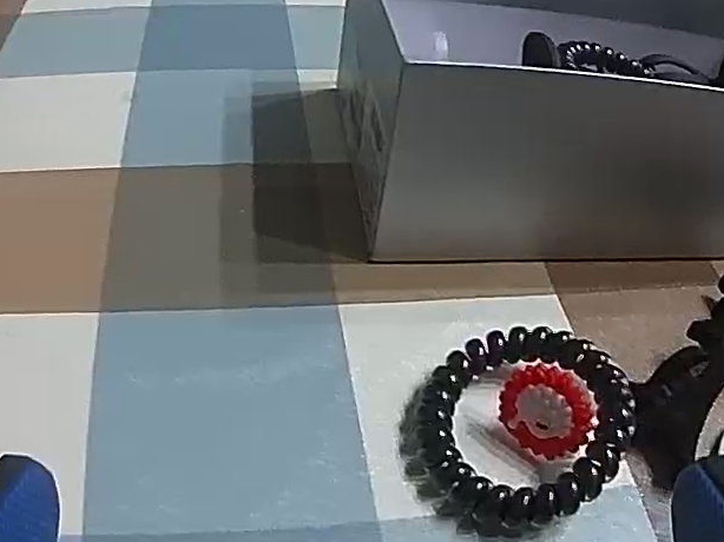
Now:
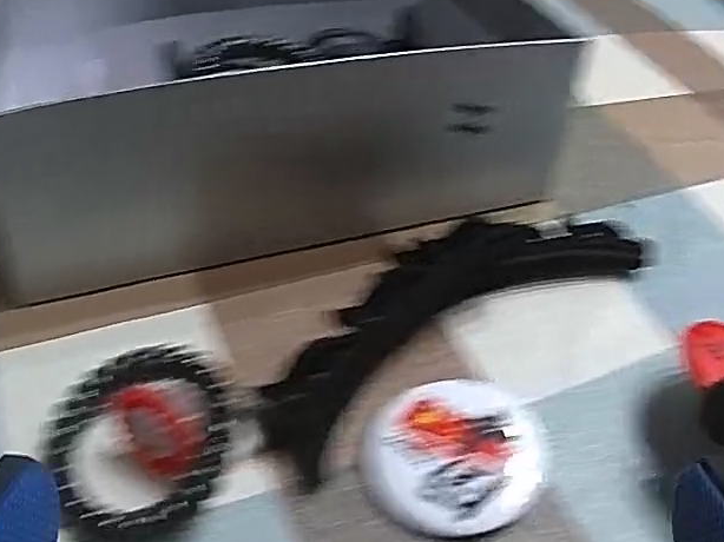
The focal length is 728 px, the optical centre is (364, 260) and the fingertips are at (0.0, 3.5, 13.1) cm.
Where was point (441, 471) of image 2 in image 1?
out of view
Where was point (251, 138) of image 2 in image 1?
[626, 143]
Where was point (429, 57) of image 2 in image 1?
out of view
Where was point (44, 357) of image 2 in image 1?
[404, 317]
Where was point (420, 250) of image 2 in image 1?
out of view
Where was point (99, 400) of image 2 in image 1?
[474, 370]
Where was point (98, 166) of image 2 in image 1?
[487, 137]
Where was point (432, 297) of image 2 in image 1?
out of view
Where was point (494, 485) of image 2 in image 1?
out of view
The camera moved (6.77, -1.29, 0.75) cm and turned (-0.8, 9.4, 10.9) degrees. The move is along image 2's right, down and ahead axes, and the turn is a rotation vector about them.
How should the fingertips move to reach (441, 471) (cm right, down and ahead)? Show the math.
Same point in image 1: out of view, so can't triangulate
Depth by eye ≈ 16.4 cm
Right of the camera ≈ 1.8 cm
Down from the camera ≈ 4.9 cm
From the fingertips = (right, down, depth) − fingertips = (1.8, 4.9, 16.4) − (0.0, 3.5, 13.1) = (1.8, 1.4, 3.3) cm
Is that point where the fingertips would close? no
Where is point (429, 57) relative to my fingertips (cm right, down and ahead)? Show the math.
Same point in image 1: out of view, so can't triangulate
Depth by eye ≈ 19.3 cm
Right of the camera ≈ 1.8 cm
Down from the camera ≈ -5.6 cm
From the fingertips = (right, down, depth) − fingertips = (1.8, -5.6, 19.3) − (0.0, 3.5, 13.1) = (1.8, -9.1, 6.2) cm
Is that point where the fingertips would close? no
